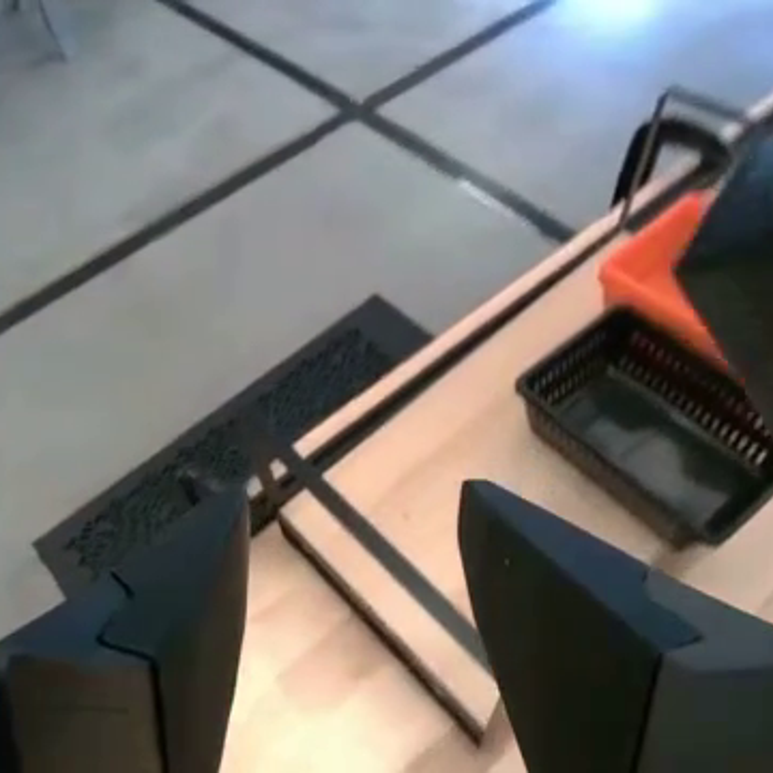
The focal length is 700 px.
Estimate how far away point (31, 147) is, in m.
2.451
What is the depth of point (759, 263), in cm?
23.5
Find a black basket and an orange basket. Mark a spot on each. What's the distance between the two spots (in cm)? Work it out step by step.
Black basket: at (647, 417), depth ≈ 51.3 cm
Orange basket: at (640, 288), depth ≈ 49.0 cm
Difference across the image ≈ 9.4 cm
Depth difference = 51.3 − 49.0 = 2.3 cm
Total distance = √(difference across the image² + depth difference²) = √(9.4² + 2.3²) = 9.7 cm
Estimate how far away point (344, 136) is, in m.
2.249
